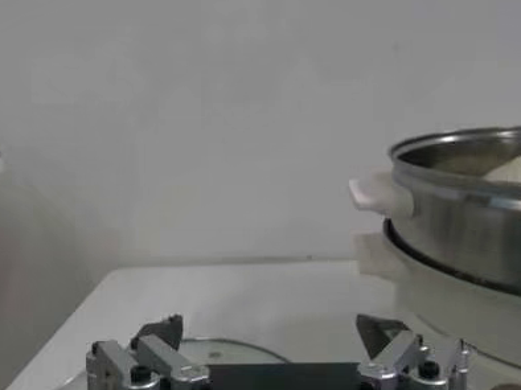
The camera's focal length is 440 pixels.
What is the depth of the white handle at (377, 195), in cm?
35.1
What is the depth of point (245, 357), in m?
0.469
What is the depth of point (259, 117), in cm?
65.7
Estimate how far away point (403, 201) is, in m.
0.337
